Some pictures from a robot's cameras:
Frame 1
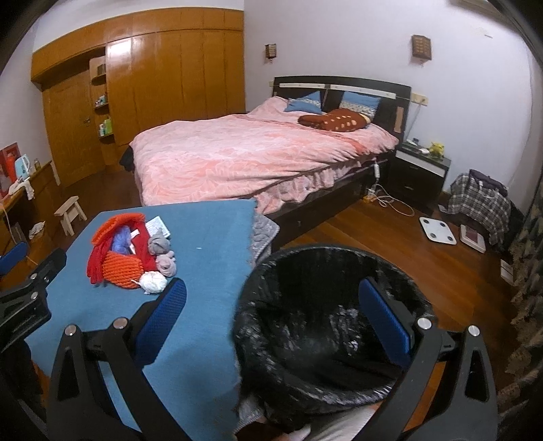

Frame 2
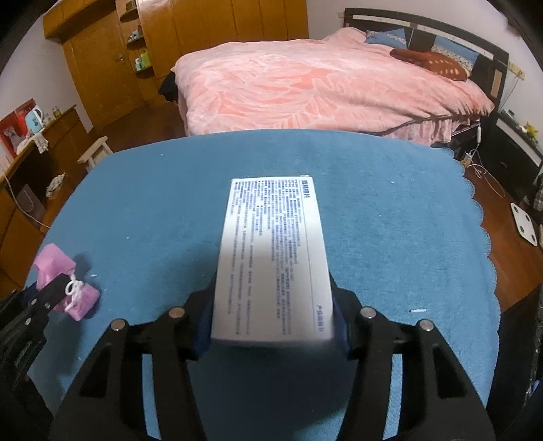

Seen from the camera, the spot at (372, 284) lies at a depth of 120 millimetres.
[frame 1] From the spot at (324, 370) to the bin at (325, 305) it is 151 millimetres.
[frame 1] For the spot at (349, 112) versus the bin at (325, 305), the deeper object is the spot at (349, 112).
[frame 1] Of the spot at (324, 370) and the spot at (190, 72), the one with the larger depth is the spot at (190, 72).
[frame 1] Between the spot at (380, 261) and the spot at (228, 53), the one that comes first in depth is the spot at (380, 261).
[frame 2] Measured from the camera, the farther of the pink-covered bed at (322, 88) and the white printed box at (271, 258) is the pink-covered bed.
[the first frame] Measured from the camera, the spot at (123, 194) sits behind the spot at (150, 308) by 1773 millimetres.
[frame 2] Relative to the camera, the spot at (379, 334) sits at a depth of 61 millimetres.
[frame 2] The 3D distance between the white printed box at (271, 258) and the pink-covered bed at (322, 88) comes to 424 millimetres.
